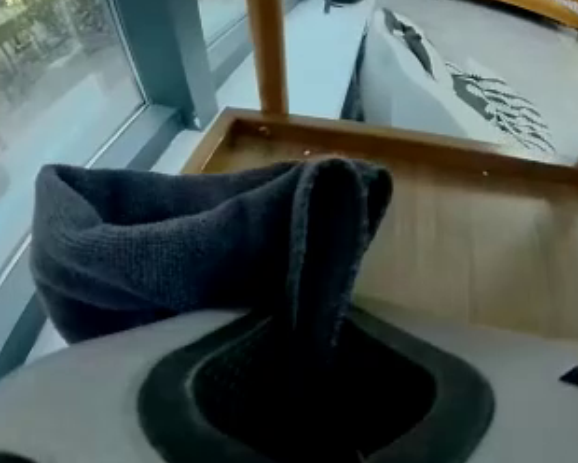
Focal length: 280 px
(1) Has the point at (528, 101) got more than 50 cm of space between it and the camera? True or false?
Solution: True.
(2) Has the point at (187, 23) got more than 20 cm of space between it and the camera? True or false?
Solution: True.
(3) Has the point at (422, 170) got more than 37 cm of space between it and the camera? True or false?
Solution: False.
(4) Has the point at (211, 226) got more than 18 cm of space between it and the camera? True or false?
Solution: False.
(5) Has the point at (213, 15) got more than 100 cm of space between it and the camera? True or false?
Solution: False.
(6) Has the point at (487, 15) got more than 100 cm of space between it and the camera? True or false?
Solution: True.
